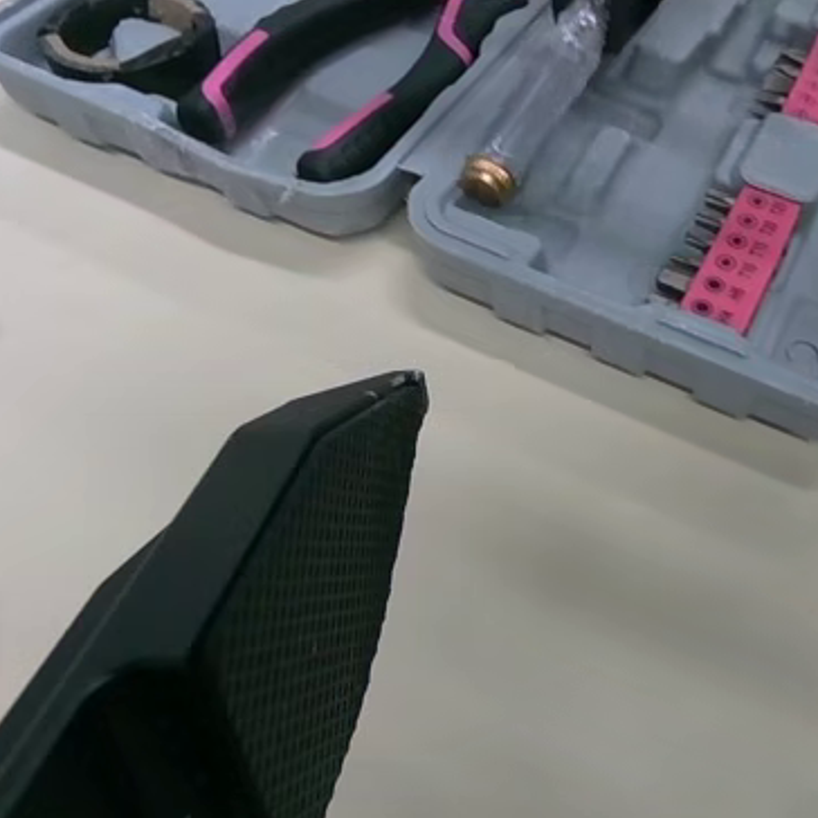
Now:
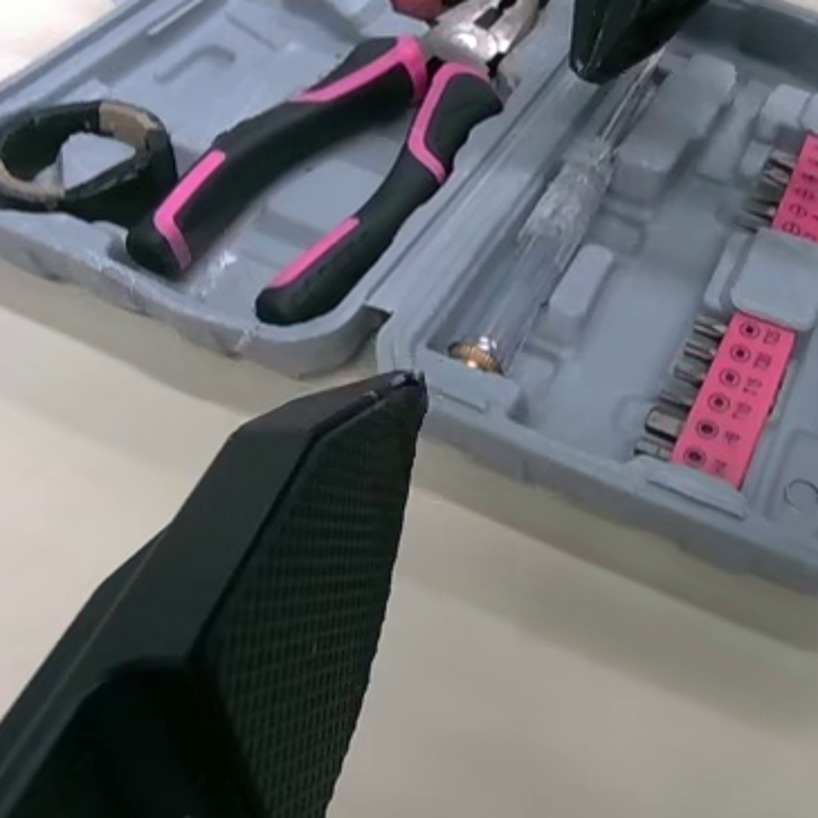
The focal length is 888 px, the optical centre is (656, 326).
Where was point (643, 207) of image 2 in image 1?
[660, 98]
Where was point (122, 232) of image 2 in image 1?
[172, 104]
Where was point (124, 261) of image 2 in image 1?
[175, 126]
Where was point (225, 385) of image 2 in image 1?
[267, 246]
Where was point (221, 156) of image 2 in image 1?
[264, 35]
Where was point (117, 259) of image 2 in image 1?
[169, 123]
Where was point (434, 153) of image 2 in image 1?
[462, 40]
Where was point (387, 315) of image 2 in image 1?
[419, 177]
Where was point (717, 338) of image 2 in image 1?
[727, 208]
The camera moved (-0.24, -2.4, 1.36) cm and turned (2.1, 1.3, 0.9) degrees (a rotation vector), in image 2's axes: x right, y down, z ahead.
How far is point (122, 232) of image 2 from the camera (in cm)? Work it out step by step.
Same point in image 1: (172, 104)
Lens distortion: small
Corrected for the turn = (172, 104) rotated by (-2.1, -1.3, -0.9) degrees = (147, 143)
Disparity in y = 143 − 232 = -89 px
Pixels from centre = 143 − 326 = -183 px
Depth = (focal length × move down − pixels from centre × move ahead) ÷ disparity = (888 × (-2.4) − (-183) × 1.36) ÷ (-89) = (-2131.2 − (-248.88)) ÷ (-89) = -1882.32 ÷ (-89) = 21.1 cm
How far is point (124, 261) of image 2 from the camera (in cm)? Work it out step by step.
Same point in image 1: (175, 126)
Lens distortion: small
Corrected for the turn = (175, 126) rotated by (-2.1, -1.3, -0.9) degrees = (149, 165)
Disparity in y = 165 − 261 = -96 px
Pixels from centre = 165 − 326 = -161 px
Depth = (focal length × move down − pixels from centre × move ahead) ÷ disparity = (888 × (-2.4) − (-161) × 1.36) ÷ (-96) = (-2131.2 − (-218.96)) ÷ (-96) = -1912.24 ÷ (-96) = 19.9 cm
